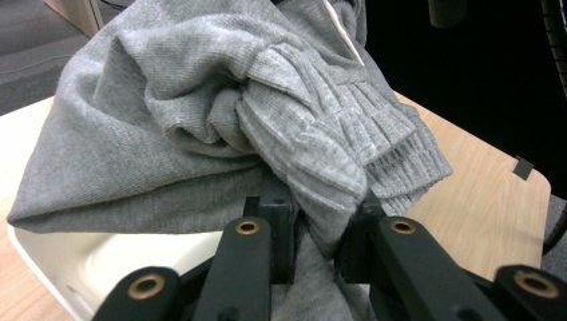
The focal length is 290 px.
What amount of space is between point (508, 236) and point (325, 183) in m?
0.400

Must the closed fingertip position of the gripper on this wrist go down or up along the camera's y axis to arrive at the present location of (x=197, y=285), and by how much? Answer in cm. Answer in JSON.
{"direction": "down", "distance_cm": 2.2}

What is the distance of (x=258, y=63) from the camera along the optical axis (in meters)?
0.086

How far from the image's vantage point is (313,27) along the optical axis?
128 mm

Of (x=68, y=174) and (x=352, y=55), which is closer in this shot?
(x=68, y=174)

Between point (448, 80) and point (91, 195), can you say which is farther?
point (448, 80)

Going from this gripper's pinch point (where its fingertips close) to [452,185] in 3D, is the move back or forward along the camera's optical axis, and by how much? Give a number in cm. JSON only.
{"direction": "forward", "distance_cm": 28.5}

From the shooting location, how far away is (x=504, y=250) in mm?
345

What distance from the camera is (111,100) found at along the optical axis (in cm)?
9.1

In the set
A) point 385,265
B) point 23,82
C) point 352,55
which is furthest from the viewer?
point 23,82

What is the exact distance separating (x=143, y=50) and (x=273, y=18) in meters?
0.050

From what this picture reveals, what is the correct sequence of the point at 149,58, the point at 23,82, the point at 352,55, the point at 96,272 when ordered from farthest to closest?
the point at 23,82 > the point at 96,272 > the point at 352,55 > the point at 149,58

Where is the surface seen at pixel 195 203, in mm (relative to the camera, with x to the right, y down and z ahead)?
(-35, 18, 118)

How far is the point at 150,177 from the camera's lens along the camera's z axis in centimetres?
9.2

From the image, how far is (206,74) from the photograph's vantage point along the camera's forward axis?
0.087 meters

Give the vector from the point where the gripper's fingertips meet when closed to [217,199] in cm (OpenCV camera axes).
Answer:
(-3.8, 1.0, 0.9)

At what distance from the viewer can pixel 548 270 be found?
1.100m

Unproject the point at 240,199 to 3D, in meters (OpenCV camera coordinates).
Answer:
(-0.018, 0.017, 0.125)

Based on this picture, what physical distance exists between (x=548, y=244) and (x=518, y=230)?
0.034 metres

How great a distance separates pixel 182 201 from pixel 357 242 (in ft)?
0.229

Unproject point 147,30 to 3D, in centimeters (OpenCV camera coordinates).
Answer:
(-4.3, -4.1, 9.1)

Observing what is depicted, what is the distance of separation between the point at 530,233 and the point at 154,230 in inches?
17.78

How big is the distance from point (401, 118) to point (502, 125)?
1065 mm

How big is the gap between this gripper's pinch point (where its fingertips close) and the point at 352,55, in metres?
0.056

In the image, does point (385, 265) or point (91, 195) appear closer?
point (385, 265)

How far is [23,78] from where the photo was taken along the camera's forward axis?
121.3 cm

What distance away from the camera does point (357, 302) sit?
83 mm
